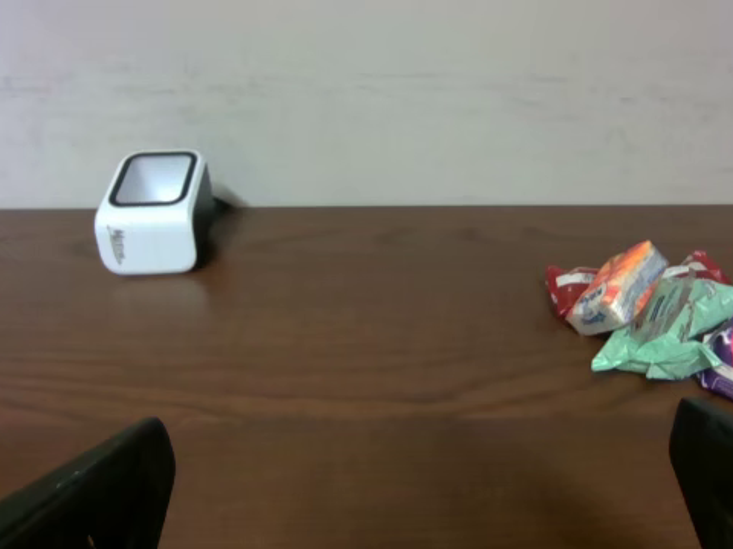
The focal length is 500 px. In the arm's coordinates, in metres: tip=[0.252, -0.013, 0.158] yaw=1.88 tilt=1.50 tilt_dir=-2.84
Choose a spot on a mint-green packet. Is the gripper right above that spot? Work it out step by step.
Mint-green packet: at (655, 348)
Where the gripper would land: below the image
Offset right in the image ≈ 0.167 m
Offset up in the image ≈ 0.203 m
Image right, in the arm's axes = (cos(yaw), sin(yaw)) = (cos(1.88), sin(1.88)) = (-0.304, 0.953)
Image up, in the arm's axes = (-sin(yaw), cos(yaw)) = (-0.953, -0.304)
Move = offset right × image right + offset up × image up = 0.167 × (-0.304, 0.953) + 0.203 × (-0.953, -0.304) = (-0.244, 0.097) m
Target = tip + move = (0.252, -0.013) + (-0.244, 0.097) = (0.008, 0.084) m
Length of the move = √((-0.244)² + 0.097²) = 0.263 m
Lined up (within 0.02 m)? 0.263 ≥ 0.02, so no
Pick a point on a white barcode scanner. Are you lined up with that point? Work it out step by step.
White barcode scanner: at (154, 214)
Where the gripper would land: below the image
Offset right in the image ≈ -0.231 m
Offset up in the image ≈ 0.349 m
Image right, in the arm's axes = (cos(yaw), sin(yaw)) = (cos(1.88), sin(1.88)) = (-0.304, 0.953)
Image up, in the arm's axes = (-sin(yaw), cos(yaw)) = (-0.953, -0.304)
Move = offset right × image right + offset up × image up = -0.231 × (-0.304, 0.953) + 0.349 × (-0.953, -0.304) = (-0.262, -0.326) m
Target = tip + move = (0.252, -0.013) + (-0.262, -0.326) = (-0.010, -0.339) m
Length of the move = √((-0.262)² + (-0.326)²) = 0.418 m
Lined up (within 0.02 m)? 0.418 ≥ 0.02, so no
